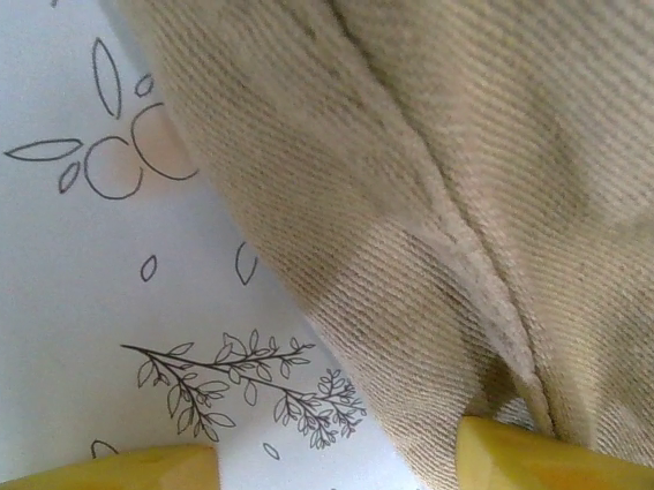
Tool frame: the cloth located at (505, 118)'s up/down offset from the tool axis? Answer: Up: 64mm
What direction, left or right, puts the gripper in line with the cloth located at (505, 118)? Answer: Right
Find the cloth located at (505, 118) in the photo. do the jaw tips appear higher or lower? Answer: Lower
